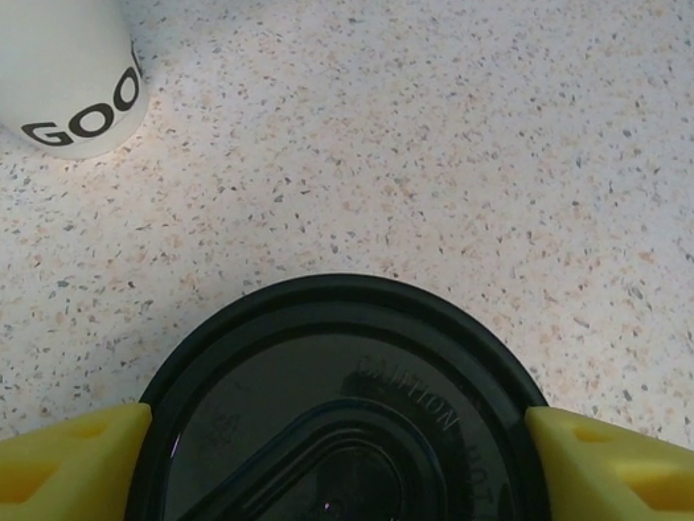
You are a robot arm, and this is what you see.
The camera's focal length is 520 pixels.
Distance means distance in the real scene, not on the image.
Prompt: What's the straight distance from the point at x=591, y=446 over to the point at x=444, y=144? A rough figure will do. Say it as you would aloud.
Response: Eighteen centimetres.

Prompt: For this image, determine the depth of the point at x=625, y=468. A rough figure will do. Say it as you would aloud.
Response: Seven centimetres.

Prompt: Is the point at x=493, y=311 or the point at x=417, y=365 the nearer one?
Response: The point at x=417, y=365.

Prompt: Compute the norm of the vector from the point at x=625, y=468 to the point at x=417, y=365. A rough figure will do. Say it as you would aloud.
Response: Three centimetres.

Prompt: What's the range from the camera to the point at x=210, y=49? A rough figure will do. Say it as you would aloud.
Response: Twenty-six centimetres.

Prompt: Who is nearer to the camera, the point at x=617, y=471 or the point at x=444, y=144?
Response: The point at x=617, y=471.

